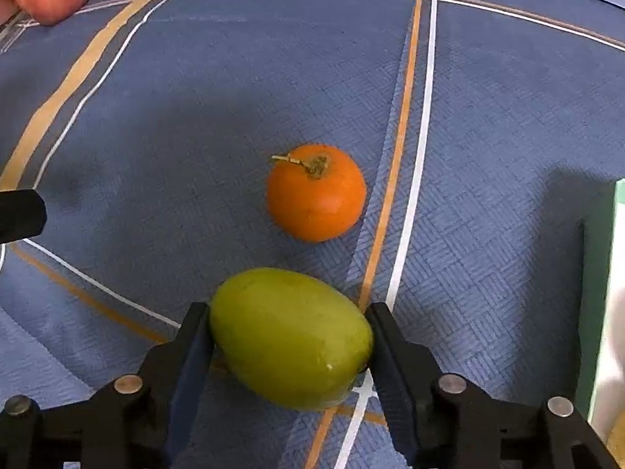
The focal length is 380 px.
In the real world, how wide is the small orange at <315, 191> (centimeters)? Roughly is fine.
4 cm
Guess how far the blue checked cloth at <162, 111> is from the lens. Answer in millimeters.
195 mm
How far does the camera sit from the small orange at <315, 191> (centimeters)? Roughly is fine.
13 cm
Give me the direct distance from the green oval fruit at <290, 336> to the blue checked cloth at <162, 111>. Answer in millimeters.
150 mm
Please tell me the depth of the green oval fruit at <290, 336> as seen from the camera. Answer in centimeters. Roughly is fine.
9 cm
